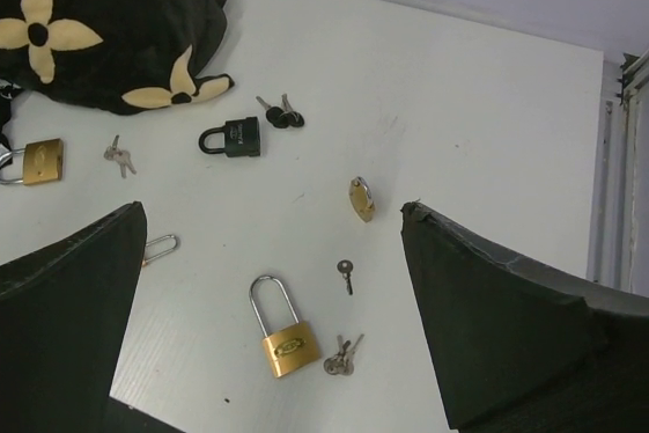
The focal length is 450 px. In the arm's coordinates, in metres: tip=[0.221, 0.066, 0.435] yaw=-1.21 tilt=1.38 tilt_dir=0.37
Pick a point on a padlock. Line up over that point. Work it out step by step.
Padlock: pixel (290, 349)
Where the gripper would land: (299, 347)
Gap right in the picture ≈ -0.009 m
Gap up in the picture ≈ -0.002 m
Picture right, in the arm's axes = (cos(yaw), sin(yaw)) = (cos(-1.21), sin(-1.21)) = (0.353, -0.936)
Picture up, in the arm's axes = (-sin(yaw), cos(yaw)) = (0.936, 0.353)
Move = gap right * picture right + gap up * picture up = -0.009 * (0.353, -0.936) + (-0.002) * (0.936, 0.353) = (-0.005, 0.008) m
Goal = tip + move = (0.221, 0.066) + (-0.005, 0.008) = (0.216, 0.074) m
Distance to move = sqrt((-0.005)^2 + 0.008^2) = 0.009 m
Lined up before moving (within 0.02 m)? 0.009 < 0.02, so yes
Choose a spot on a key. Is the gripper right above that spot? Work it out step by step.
Key: pixel (344, 265)
Where the gripper would land: (299, 347)
Gap right in the picture ≈ 0.058 m
Gap up in the picture ≈ 0.097 m
Picture right, in the arm's axes = (cos(yaw), sin(yaw)) = (cos(-1.21), sin(-1.21)) = (0.353, -0.936)
Picture up, in the arm's axes = (-sin(yaw), cos(yaw)) = (0.936, 0.353)
Move = gap right * picture right + gap up * picture up = 0.058 * (0.353, -0.936) + 0.097 * (0.936, 0.353) = (0.111, -0.020) m
Goal = tip + move = (0.221, 0.066) + (0.111, -0.020) = (0.332, 0.046) m
Distance to move = sqrt(0.111^2 + (-0.020)^2) = 0.113 m
Lined up (within 0.02 m)? 0.113 >= 0.02, so no
